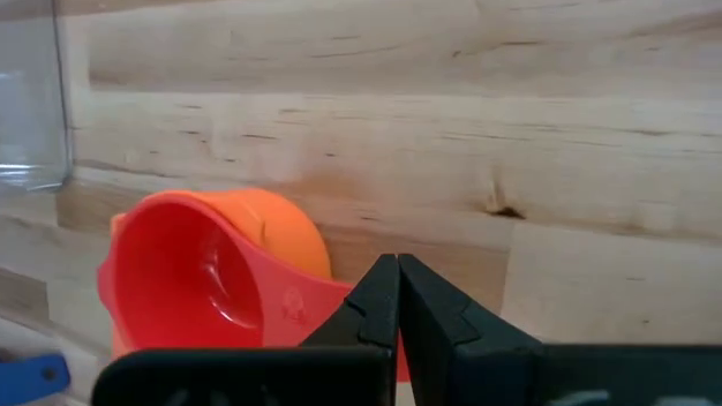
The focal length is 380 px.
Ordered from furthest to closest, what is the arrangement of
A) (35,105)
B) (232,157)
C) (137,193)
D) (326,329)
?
(35,105) > (137,193) > (232,157) > (326,329)

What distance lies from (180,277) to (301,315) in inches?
3.30

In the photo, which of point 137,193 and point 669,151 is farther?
point 137,193

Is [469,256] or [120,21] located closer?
[469,256]

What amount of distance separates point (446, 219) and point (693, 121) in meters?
0.086

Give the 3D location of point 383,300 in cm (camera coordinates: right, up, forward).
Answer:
(0.5, -1.9, 7.4)

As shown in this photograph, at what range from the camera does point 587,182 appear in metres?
0.132

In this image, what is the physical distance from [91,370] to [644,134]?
1.157 feet

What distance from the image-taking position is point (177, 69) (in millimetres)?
198

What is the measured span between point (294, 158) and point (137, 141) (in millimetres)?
107

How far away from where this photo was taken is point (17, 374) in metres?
0.274

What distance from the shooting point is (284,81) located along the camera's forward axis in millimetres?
174

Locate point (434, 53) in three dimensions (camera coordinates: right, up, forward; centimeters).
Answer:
(2.9, 5.9, 14.6)

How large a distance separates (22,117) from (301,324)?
10.65 inches

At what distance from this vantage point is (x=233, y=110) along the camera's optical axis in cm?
18.7

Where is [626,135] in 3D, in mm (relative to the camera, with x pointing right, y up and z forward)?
(91, 23, 125)

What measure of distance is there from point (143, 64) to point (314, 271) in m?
0.154

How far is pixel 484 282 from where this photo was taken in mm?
150

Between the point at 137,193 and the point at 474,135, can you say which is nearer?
the point at 474,135

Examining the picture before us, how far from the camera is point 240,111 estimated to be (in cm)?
18.6

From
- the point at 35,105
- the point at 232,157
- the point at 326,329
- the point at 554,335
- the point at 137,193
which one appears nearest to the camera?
the point at 326,329

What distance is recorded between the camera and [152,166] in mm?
214

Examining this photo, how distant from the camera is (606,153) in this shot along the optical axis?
12.8 centimetres
